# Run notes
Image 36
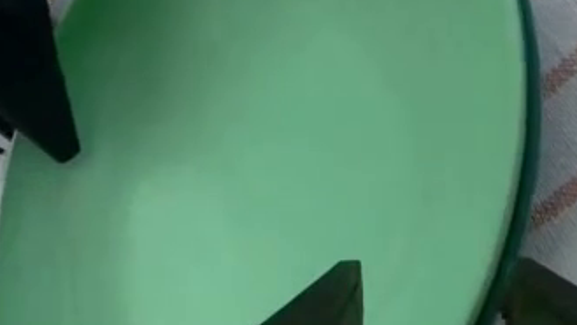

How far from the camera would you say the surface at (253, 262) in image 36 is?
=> 0.223 metres.
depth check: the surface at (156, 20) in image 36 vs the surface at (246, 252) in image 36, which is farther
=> The surface at (156, 20) in image 36.
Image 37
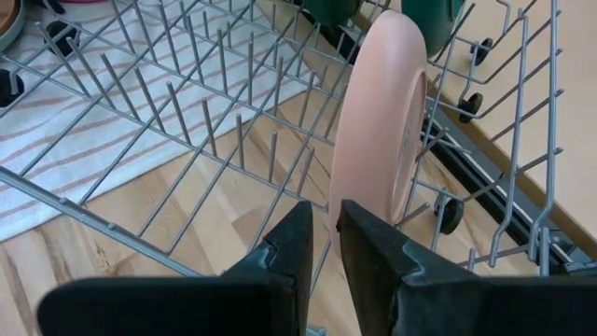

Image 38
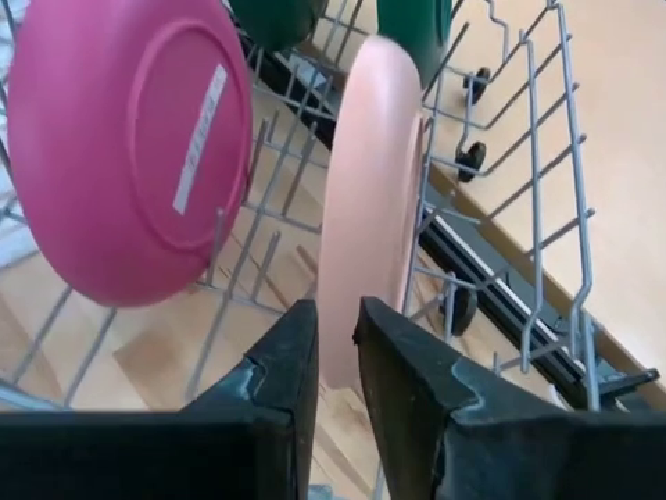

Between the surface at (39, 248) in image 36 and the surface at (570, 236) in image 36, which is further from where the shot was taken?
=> The surface at (39, 248) in image 36.
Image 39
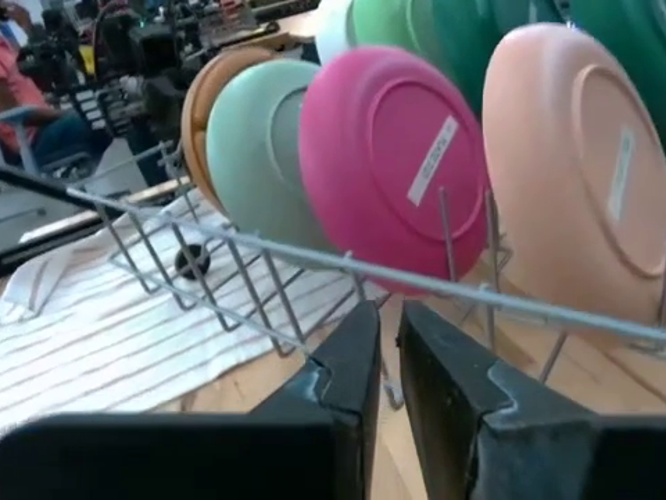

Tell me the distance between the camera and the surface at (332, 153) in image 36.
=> 0.205 metres.
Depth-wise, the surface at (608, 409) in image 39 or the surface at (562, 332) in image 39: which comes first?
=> The surface at (608, 409) in image 39.
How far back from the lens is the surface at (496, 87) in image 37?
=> 0.484 metres.
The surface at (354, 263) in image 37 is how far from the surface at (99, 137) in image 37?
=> 0.386 metres.
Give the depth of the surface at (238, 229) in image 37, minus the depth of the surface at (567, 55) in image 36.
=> 0.181 metres.
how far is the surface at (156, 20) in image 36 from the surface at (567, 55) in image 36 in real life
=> 0.181 metres.
